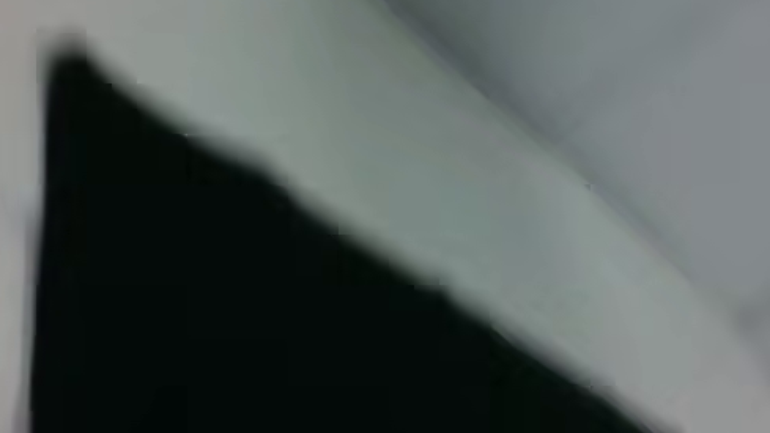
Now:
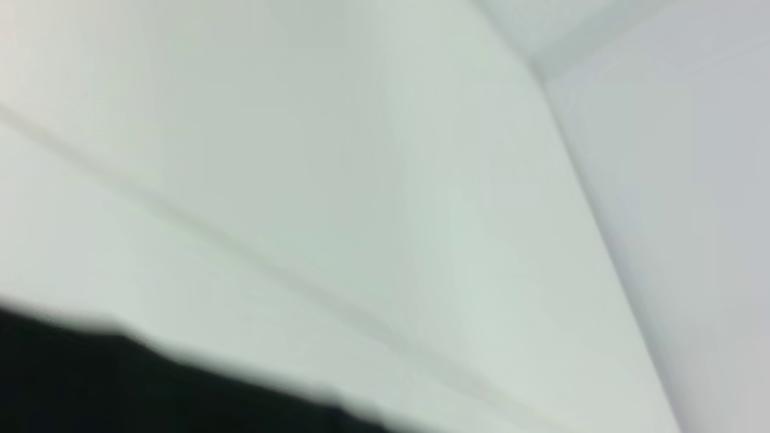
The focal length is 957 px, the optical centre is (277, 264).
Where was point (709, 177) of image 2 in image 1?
out of view
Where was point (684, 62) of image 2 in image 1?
out of view
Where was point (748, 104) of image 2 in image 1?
out of view
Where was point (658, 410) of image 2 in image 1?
out of view
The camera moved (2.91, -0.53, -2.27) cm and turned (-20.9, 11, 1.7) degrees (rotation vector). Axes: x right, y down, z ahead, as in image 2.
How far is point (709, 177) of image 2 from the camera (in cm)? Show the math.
Match in image 1: out of view, so can't triangulate
Estimated depth ≈ 92.9 cm
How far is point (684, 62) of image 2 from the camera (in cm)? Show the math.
Match in image 1: out of view, so can't triangulate
Estimated depth ≈ 96.4 cm
